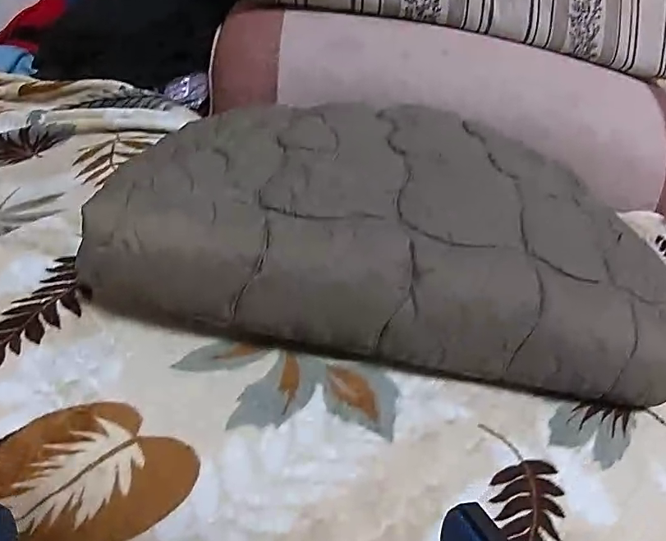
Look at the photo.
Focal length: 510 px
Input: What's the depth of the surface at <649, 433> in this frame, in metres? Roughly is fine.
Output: Approximately 0.36 m.
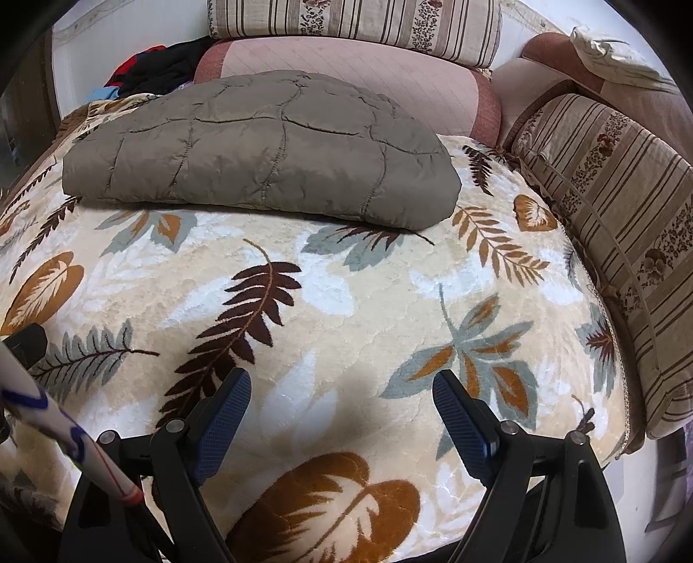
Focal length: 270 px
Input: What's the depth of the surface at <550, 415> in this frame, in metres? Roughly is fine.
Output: Approximately 0.18 m.
